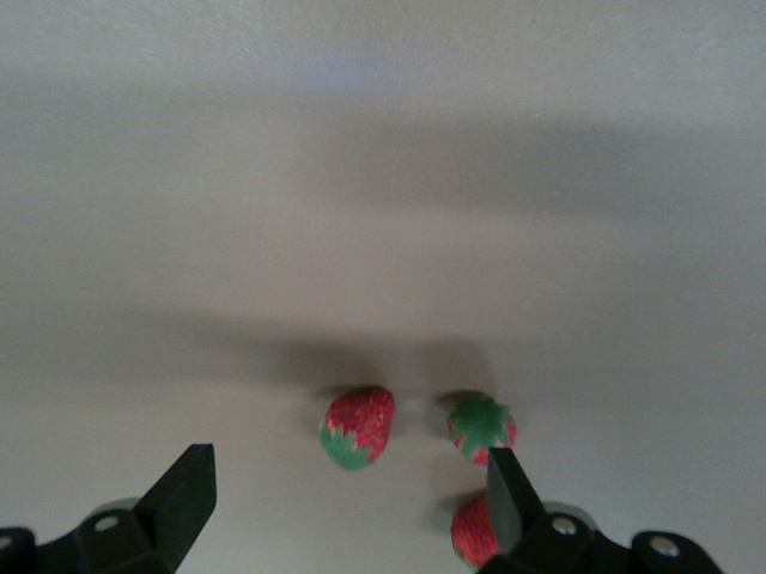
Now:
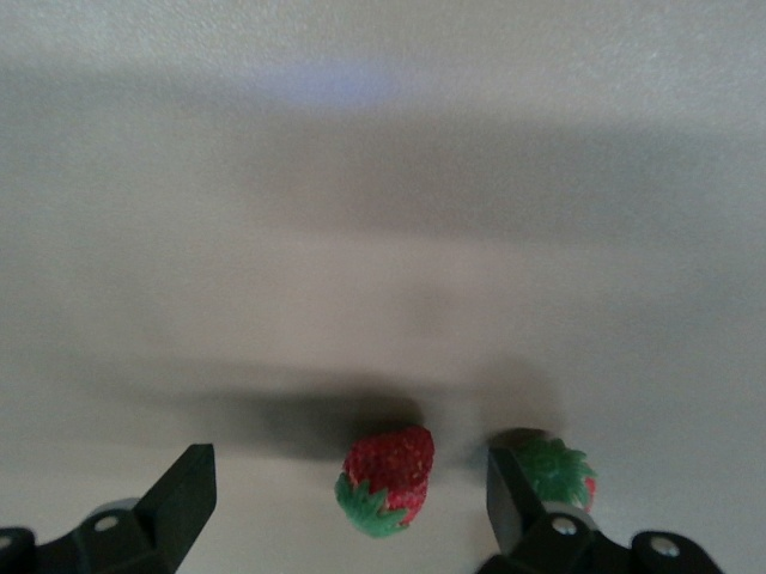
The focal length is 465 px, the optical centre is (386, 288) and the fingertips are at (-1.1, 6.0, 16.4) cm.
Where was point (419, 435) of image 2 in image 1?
[382, 395]
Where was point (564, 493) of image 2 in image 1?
[487, 435]
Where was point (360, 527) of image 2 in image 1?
[335, 461]
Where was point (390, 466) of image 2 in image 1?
[359, 418]
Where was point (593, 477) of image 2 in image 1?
[514, 425]
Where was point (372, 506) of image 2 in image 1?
[345, 446]
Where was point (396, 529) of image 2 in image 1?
[364, 463]
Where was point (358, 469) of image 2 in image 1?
[335, 420]
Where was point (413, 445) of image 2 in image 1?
[377, 402]
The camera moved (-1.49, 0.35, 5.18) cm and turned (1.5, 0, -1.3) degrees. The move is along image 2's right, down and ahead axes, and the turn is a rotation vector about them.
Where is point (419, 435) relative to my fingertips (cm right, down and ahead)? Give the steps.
Same point in image 1: (382, 395)
Lens distortion: small
Corrected for the turn = (382, 395) rotated by (-1.5, 0, 1.3) degrees = (379, 408)
Shift in x = 379 - 419 = -40 px
Pixels from centre = 379 - 386 = -7 px
Depth = (focal length × move right - pixels from centre × move ahead) / shift = (465 × (-1.49) - (-7) × 5.18) / (-40) = (-692.85 - (-36.26)) / (-40) = -656.59 / (-40) = 16.4 cm
Right of the camera = (x - centre x) × depth / focal length = (419 - 386) × 16.4 / 465 = 1.2 cm
Down from the camera = (y - centre y) × depth / focal length = (435 - 288) × 16.4 / 465 = 5.2 cm
Offset = (right, down, depth) - fingertips = (1.2, 5.2, 16.4) - (-1.1, 6.0, 16.4) = (2.3, -0.8, 0.0) cm
Would closing now pinch that exact spot? maybe
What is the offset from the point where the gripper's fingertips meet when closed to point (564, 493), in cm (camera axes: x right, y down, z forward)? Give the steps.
Same point in image 1: (487, 435)
Lens distortion: small
Corrected for the turn = (487, 435) rotated by (-1.5, 0, 1.3) degrees = (484, 451)
Shift in x = 484 - 564 = -80 px
Pixels from centre = 484 - 386 = 98 px
Depth = (focal length × move right - pixels from centre × move ahead) / shift = (465 × (-1.49) - 98 × 5.18) / (-80) = (-692.85 - 507.64) / (-80) = -1200.49 / (-80) = 15.0 cm
Right of the camera = (x - centre x) × depth / focal length = (564 - 386) × 15.0 / 465 = 5.7 cm
Down from the camera = (y - centre y) × depth / focal length = (493 - 288) × 15.0 / 465 = 6.6 cm
Offset = (right, down, depth) - fingertips = (5.7, 6.6, 15.0) - (-1.1, 6.0, 16.4) = (6.8, 0.6, -1.4) cm
Would closing now pinch that exact spot? no
